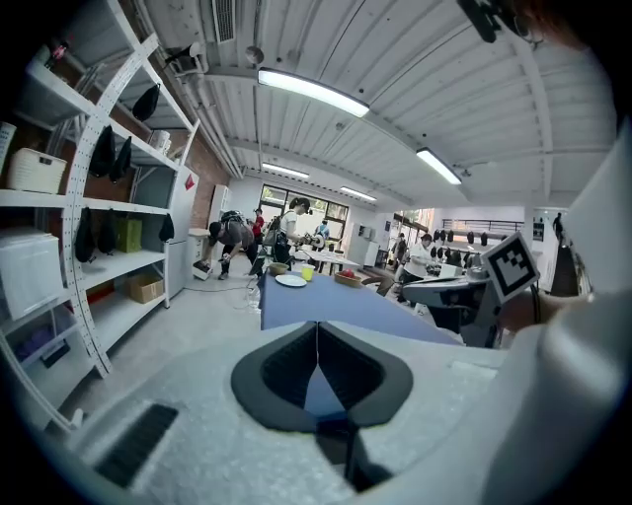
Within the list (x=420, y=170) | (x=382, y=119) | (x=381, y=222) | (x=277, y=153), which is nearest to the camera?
(x=382, y=119)

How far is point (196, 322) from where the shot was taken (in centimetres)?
119.4

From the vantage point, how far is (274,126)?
2285 millimetres

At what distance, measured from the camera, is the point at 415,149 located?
1.848 m

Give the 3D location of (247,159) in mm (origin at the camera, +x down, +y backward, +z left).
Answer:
(-2649, -3765, 2024)

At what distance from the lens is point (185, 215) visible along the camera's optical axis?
1.413 m

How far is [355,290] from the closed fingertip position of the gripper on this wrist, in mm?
756

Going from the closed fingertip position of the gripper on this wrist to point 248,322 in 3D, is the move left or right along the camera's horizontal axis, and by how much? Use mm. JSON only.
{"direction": "left", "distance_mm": 768}

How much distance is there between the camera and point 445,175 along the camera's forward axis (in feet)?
6.297

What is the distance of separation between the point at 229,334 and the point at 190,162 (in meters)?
2.827

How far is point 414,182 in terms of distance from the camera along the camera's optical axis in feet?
10.788

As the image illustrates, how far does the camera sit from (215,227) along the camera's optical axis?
1.927 metres

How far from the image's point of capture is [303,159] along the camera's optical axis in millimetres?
3269

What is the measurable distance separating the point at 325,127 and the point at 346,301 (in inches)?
110.19

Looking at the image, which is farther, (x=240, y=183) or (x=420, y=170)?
(x=240, y=183)

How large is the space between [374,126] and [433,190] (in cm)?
295.4

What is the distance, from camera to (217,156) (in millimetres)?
2880

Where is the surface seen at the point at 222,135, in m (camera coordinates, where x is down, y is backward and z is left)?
(-2.071, -2.051, 1.700)

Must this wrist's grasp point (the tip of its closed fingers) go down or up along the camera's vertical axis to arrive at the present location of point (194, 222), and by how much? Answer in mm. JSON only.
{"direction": "up", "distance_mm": 628}

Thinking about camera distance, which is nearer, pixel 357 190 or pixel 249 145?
pixel 249 145

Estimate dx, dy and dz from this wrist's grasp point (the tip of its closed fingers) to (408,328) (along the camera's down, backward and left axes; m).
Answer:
(0.237, -0.345, -0.326)

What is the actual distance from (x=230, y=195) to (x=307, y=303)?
4.628 meters

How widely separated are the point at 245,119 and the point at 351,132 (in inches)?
77.00

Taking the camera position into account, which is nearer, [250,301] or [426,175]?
[250,301]

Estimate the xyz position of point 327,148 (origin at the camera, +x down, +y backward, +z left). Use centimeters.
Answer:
(-214.1, -280.4, -23.2)

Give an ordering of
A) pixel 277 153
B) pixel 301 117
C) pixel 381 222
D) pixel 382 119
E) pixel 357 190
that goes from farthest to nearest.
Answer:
pixel 381 222 > pixel 357 190 > pixel 277 153 > pixel 301 117 > pixel 382 119

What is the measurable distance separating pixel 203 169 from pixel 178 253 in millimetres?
2201
